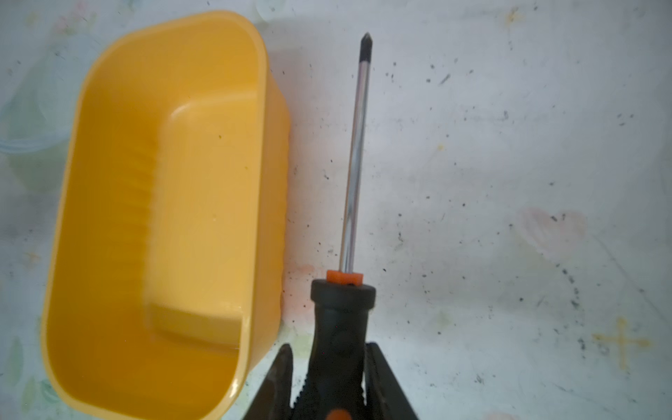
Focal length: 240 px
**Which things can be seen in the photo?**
A yellow container, a screwdriver, dark gripper fingers and a pale, marked surface are in view.

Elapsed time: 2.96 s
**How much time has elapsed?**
2.96 s

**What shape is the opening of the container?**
It is a rectangle with rounded corners.

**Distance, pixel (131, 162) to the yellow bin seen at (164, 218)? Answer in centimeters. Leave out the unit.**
5.3

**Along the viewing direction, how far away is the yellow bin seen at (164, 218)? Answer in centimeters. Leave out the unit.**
22.4

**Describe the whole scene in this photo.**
A yellow plastic container sits empty on a pale, speckled surface with faded coloured marks. To its right is a screwdriver with a metal shaft and a black and orange handle. Dark gripper fingers are visible around the handle at the bottom edge.

